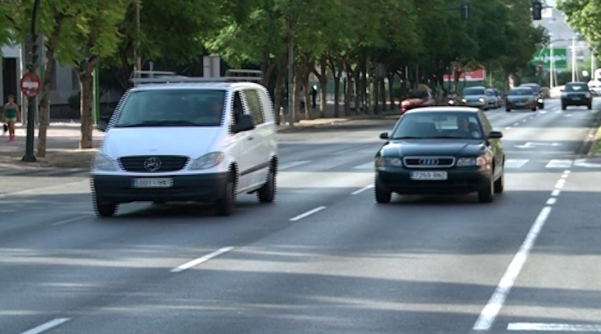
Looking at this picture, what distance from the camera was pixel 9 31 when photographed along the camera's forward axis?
29302 mm

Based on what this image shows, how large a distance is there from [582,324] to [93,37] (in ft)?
90.0

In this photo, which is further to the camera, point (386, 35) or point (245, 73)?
point (386, 35)

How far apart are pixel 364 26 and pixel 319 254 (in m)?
51.5

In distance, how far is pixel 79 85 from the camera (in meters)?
73.2

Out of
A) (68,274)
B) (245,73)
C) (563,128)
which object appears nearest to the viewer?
(68,274)

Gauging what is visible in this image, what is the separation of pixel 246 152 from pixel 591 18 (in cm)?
4317

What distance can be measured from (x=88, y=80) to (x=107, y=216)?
65.8 feet

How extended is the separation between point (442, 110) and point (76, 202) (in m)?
6.15

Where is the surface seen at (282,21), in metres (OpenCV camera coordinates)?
(-0.80, -6.43, 56.09)

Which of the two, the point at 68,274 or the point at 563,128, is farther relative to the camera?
the point at 563,128

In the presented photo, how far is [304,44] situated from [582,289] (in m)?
47.1

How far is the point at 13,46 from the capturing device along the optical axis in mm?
31458

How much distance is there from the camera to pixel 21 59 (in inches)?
2174

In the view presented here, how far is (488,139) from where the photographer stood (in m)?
19.9

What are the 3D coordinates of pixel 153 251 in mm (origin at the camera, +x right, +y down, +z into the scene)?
(-1584, 914, 13670)

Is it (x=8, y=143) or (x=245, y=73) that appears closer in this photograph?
(x=245, y=73)

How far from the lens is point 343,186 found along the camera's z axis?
23.4 m

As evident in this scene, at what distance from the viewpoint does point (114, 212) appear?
17.9 metres

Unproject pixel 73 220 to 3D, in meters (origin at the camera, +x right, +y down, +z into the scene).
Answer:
(-3.12, 0.74, 17.49)

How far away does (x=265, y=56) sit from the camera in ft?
192

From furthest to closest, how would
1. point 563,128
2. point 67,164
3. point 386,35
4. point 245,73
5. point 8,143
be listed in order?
point 386,35
point 563,128
point 8,143
point 67,164
point 245,73

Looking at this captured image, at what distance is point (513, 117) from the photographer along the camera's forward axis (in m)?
66.6
